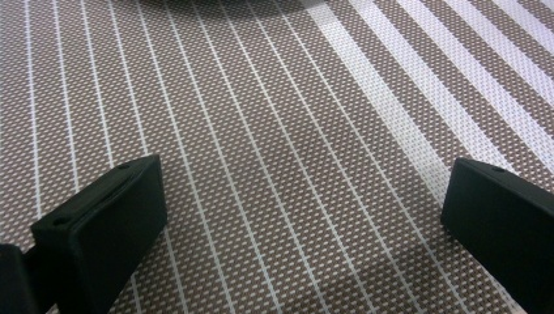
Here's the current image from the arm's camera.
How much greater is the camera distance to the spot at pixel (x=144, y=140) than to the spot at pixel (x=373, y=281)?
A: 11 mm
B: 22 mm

B

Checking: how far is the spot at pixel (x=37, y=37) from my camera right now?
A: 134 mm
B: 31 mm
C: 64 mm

A

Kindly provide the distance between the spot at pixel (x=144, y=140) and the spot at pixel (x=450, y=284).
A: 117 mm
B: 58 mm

A

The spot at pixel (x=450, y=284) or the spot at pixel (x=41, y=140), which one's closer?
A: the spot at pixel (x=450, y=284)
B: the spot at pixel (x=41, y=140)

A

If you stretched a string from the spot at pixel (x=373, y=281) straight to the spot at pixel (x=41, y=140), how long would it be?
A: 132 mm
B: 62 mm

A

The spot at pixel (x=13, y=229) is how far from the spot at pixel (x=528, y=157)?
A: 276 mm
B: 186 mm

B

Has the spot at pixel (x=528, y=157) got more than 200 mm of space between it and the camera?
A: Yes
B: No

B

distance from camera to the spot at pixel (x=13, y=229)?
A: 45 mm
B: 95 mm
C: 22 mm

B

